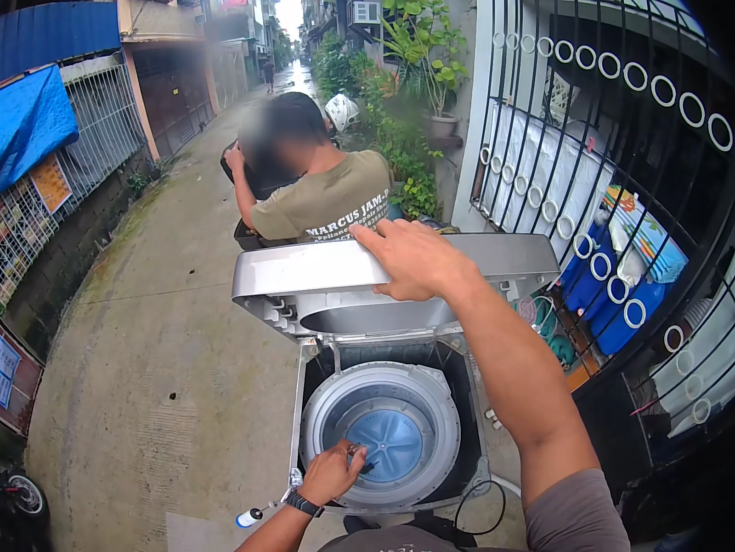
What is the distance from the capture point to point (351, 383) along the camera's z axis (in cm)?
82.7

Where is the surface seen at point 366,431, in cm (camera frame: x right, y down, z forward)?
(1.0, 66.9, 109.4)

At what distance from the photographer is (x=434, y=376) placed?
81.9 centimetres

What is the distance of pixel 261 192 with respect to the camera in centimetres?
125.2

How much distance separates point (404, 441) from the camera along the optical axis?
106.0 centimetres

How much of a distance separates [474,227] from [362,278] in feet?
4.99

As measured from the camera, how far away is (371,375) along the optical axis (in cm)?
84.2

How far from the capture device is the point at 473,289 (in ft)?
0.93

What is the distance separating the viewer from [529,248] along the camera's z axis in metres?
0.87

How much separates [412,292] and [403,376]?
583mm

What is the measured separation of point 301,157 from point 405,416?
41.84 inches

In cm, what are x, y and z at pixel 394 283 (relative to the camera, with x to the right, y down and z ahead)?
(3.2, 0.9, 33.7)

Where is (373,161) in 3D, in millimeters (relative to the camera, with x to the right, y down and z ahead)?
(20, -322, 757)

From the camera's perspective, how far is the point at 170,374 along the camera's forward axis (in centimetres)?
149.6

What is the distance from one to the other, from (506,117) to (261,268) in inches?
48.25

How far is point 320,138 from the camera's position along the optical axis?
65.2 centimetres

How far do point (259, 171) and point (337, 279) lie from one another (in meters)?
0.93
